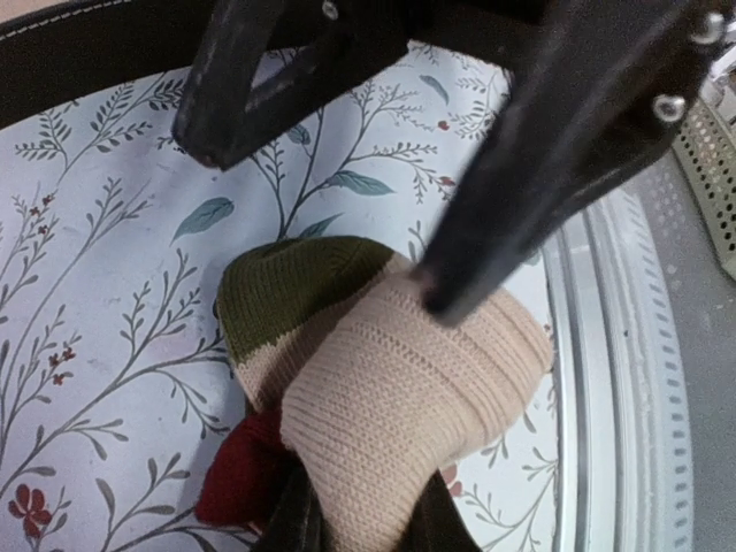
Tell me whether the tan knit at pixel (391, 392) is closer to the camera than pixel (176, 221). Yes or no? Yes
